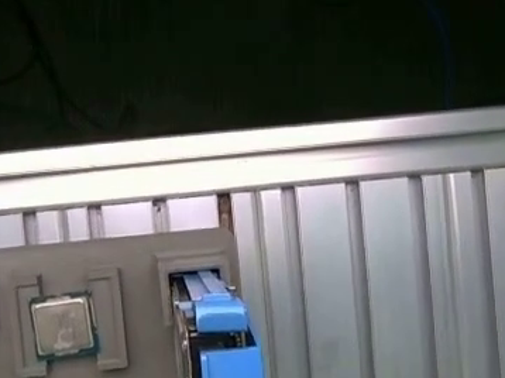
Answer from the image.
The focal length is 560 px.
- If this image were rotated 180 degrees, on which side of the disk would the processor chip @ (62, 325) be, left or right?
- right
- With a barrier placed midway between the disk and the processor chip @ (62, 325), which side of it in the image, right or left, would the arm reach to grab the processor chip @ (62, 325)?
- left
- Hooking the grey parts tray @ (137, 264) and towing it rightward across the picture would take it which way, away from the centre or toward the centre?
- toward the centre
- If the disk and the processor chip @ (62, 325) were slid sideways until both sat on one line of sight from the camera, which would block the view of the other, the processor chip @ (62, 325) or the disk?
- the disk
